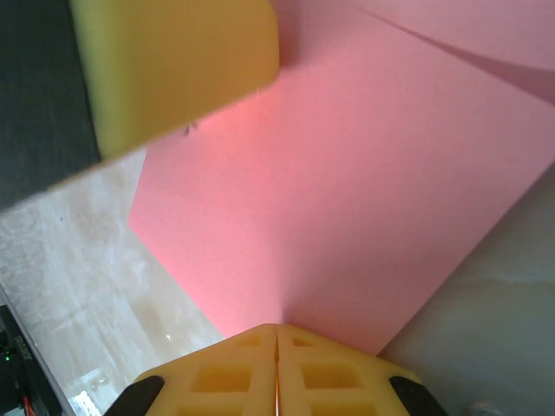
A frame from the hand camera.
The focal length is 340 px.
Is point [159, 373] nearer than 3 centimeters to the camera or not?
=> No
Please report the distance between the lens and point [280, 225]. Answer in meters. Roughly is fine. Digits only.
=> 0.09
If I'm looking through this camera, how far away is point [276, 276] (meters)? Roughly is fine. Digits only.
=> 0.09
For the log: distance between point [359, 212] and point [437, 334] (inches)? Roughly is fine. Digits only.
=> 1
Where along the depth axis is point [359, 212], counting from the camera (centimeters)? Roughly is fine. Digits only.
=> 7
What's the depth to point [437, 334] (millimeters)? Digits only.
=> 64
